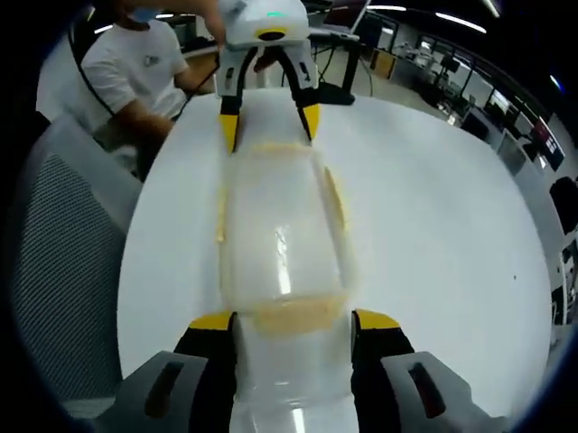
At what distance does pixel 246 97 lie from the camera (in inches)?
12.46

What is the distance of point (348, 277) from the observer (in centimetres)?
15.7

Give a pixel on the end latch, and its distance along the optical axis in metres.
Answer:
(307, 316), 0.138 metres

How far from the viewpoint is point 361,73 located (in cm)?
290.1

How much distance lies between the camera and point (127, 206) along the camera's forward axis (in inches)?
6.66

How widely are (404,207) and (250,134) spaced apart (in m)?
0.225

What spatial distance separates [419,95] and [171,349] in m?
5.135

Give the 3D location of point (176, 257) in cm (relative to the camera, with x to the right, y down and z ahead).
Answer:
(-10.6, 3.2, 15.1)

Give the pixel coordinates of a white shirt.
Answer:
(135, 63)

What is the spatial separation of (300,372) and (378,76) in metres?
4.932

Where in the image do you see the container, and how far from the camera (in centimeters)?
(280, 234), 17.3 centimeters

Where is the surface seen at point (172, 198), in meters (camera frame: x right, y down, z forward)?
(-0.135, -0.028, 0.184)

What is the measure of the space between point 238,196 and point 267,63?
0.566 feet

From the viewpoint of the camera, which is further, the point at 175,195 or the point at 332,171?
the point at 332,171

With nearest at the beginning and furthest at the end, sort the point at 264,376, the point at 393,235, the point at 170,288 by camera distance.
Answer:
the point at 264,376
the point at 170,288
the point at 393,235

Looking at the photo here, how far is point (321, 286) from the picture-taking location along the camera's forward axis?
0.496 ft

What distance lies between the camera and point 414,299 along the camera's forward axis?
0.483 ft

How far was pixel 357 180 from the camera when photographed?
21.6 centimetres

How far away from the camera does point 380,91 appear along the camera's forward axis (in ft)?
7.891

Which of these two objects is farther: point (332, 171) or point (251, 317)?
point (332, 171)
